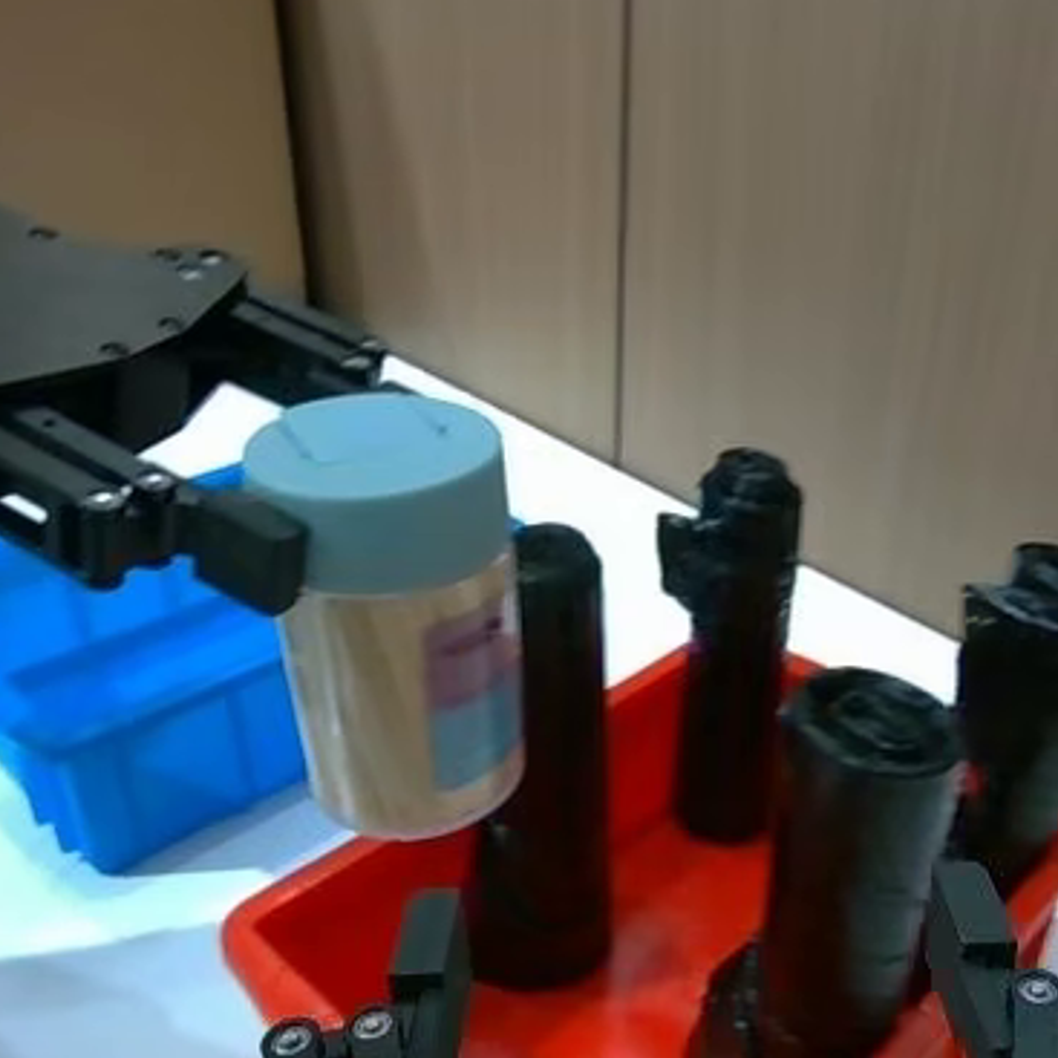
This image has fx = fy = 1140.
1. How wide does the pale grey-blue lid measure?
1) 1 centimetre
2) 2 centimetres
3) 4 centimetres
3
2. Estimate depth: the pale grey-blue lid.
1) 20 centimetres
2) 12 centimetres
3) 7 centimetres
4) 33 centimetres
1
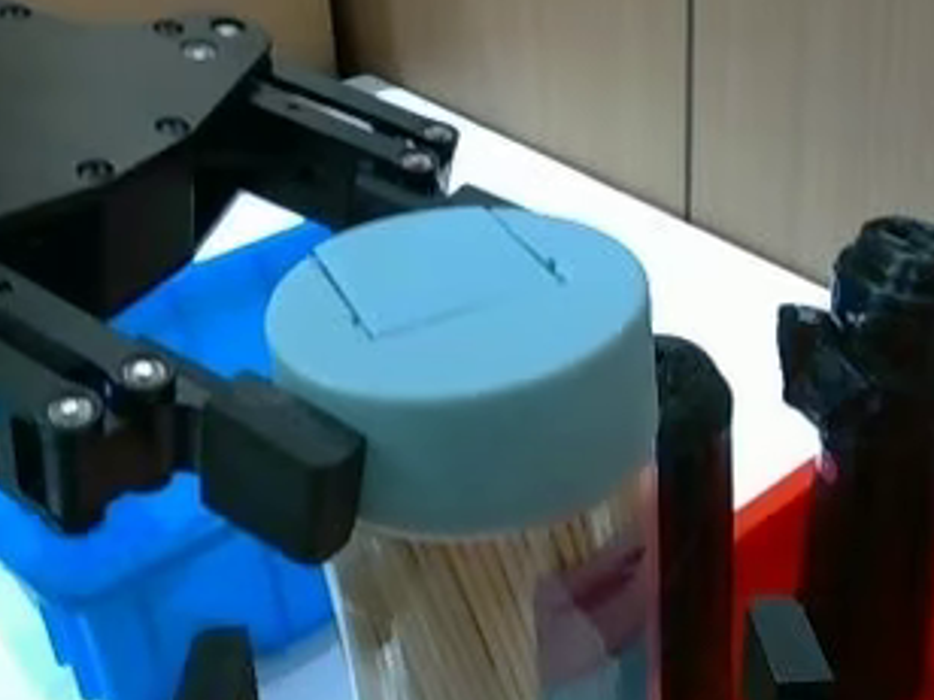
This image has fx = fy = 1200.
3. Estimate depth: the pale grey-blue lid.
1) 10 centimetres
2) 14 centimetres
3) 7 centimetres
2
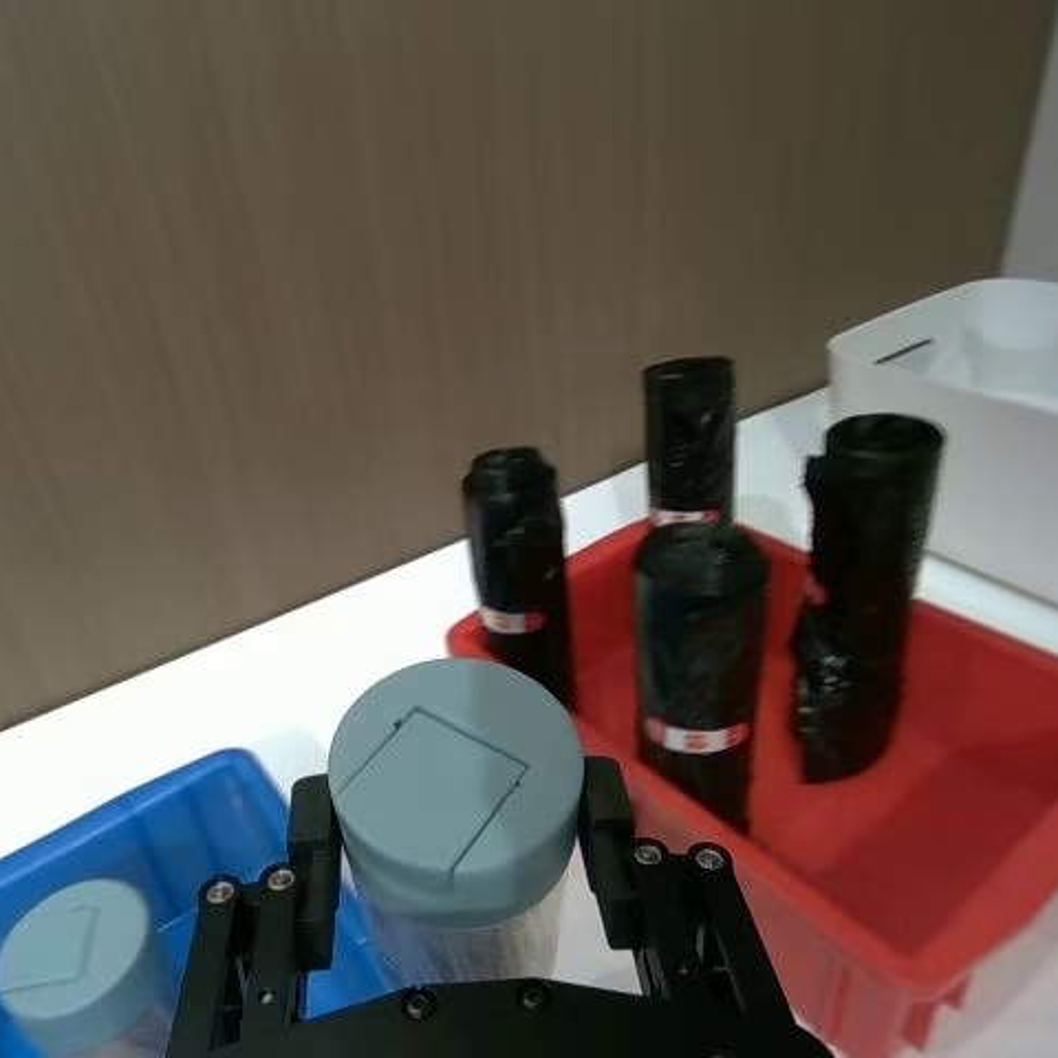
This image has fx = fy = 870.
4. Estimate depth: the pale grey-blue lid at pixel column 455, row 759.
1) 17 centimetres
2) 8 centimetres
1
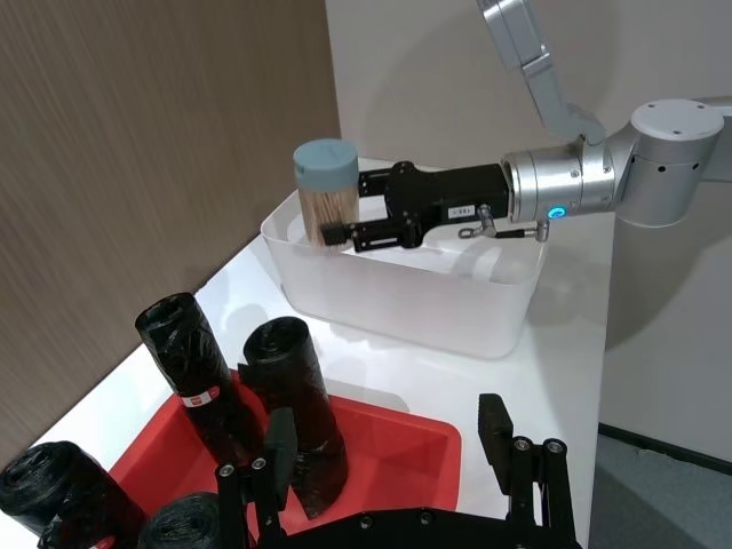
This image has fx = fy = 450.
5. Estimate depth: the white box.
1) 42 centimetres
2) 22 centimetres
1
